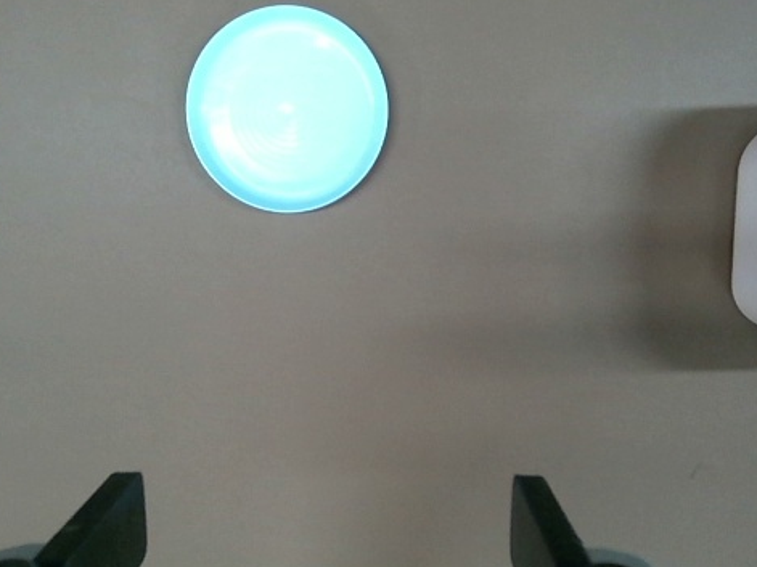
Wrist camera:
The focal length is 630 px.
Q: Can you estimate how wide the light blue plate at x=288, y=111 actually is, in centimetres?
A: 18.6 cm
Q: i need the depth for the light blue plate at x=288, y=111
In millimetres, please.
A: 585 mm
